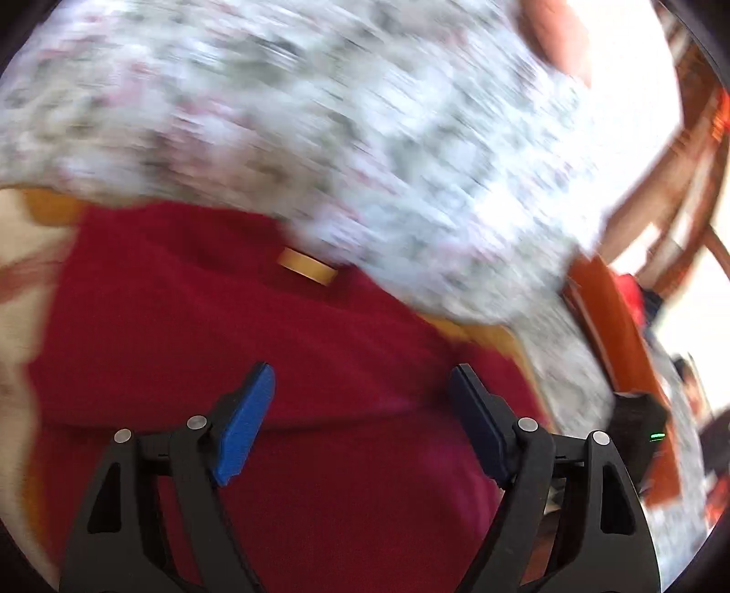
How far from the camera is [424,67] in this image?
22.5 centimetres

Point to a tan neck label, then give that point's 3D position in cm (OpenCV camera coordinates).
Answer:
(307, 266), at (-5.3, -3.2, 27.0)

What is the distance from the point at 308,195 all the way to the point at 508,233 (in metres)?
0.318

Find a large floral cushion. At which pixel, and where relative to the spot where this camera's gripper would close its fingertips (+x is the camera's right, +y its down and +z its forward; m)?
(365, 137), offset (0.004, -0.190, 0.110)

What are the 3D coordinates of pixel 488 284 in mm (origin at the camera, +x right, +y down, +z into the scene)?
(204, -24, 419)

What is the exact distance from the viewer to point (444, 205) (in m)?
0.319

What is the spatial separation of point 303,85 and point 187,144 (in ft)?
0.366

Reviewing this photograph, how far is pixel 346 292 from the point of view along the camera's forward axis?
293 mm

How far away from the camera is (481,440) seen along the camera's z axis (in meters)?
0.078

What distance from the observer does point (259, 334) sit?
0.645 feet

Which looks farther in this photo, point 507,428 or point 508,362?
point 508,362

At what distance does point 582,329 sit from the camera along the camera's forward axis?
46.7cm

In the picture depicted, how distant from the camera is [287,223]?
252 mm

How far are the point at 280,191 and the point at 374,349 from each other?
0.553ft

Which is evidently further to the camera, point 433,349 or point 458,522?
point 433,349

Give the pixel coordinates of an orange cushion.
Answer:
(607,319)

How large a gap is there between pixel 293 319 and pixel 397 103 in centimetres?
23.8

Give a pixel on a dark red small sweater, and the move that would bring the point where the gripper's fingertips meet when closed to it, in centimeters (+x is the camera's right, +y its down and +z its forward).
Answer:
[228, 338], offset (-9.0, -0.8, 4.5)

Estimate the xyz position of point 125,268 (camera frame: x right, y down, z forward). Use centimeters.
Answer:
(-16.3, -2.1, 14.3)

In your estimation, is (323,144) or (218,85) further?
(323,144)

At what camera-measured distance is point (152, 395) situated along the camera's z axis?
11.3cm
